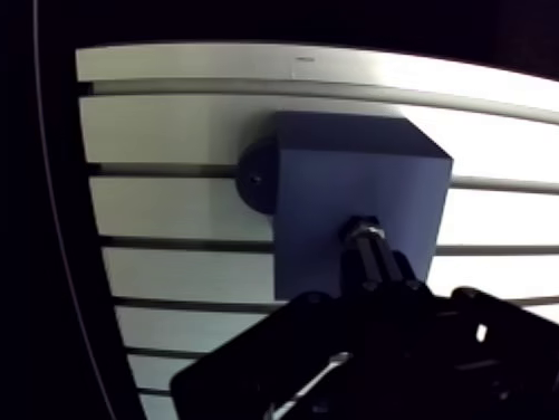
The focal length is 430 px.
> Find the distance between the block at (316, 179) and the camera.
0.175 meters
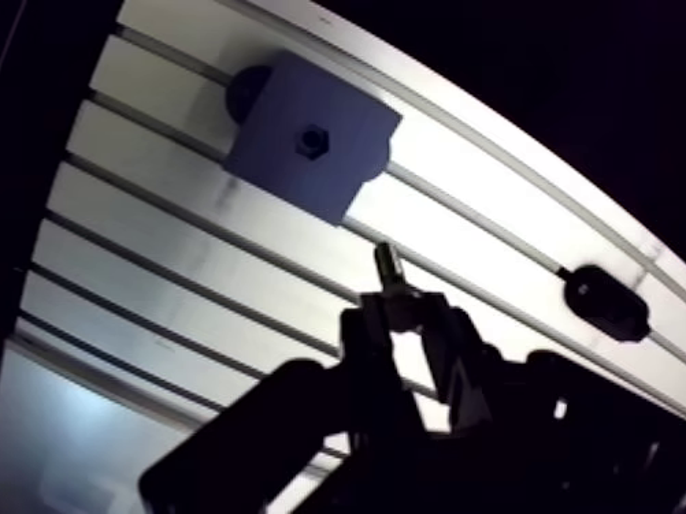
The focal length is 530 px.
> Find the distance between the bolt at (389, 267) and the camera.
0.197 meters
